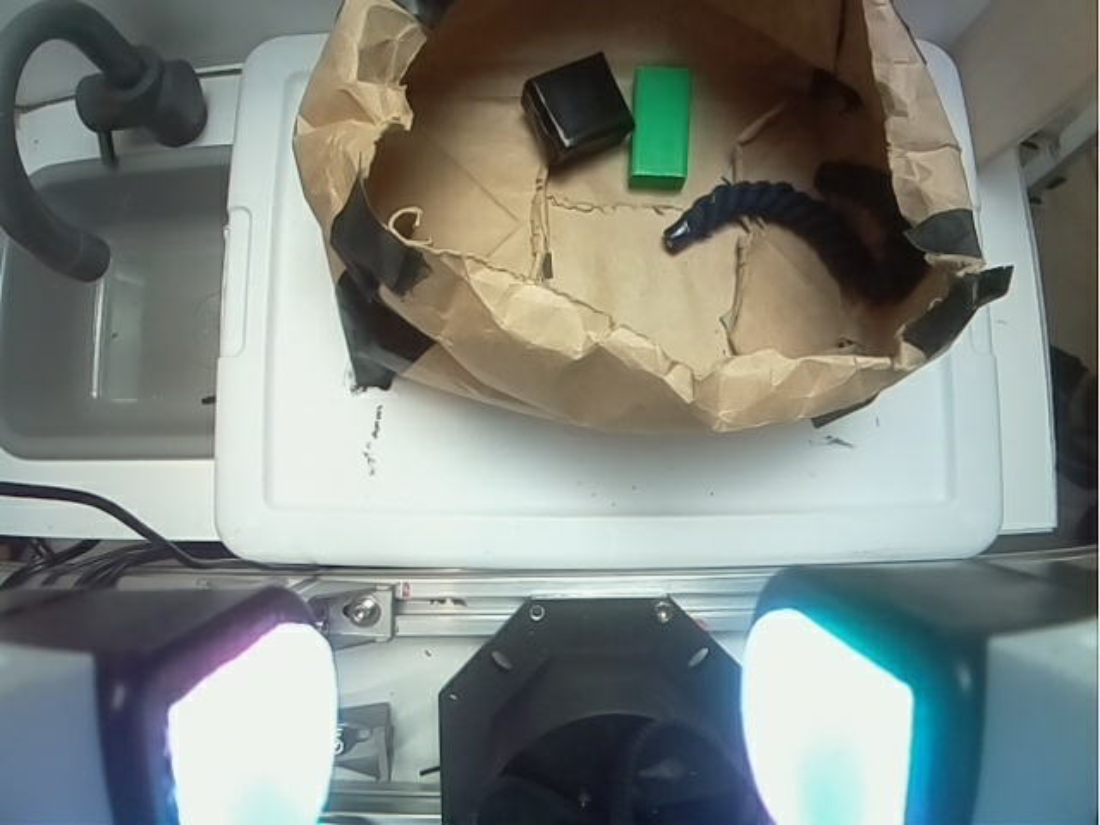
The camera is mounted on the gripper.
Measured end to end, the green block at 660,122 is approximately 66 millimeters.
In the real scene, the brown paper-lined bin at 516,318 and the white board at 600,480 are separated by 133 millimeters, point to point.
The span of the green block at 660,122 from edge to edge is 29 millimeters.
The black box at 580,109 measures 48 millimeters across.
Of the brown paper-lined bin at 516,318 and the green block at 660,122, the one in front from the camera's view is the brown paper-lined bin.
